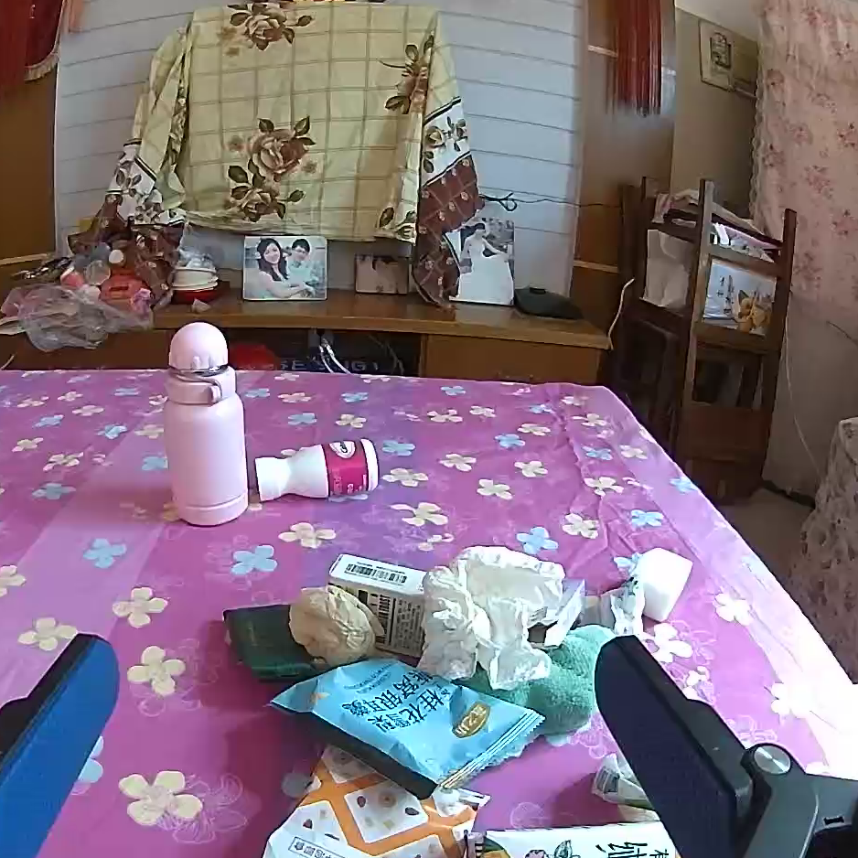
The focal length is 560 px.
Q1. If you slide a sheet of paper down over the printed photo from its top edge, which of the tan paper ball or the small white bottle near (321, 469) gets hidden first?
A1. the small white bottle

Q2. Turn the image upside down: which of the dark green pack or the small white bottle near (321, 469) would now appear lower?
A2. the small white bottle

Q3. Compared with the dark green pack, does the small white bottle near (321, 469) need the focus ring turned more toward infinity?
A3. yes

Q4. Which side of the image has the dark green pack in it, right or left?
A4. left

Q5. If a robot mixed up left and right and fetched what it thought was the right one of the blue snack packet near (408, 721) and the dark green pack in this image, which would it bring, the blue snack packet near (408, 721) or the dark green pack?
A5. the dark green pack

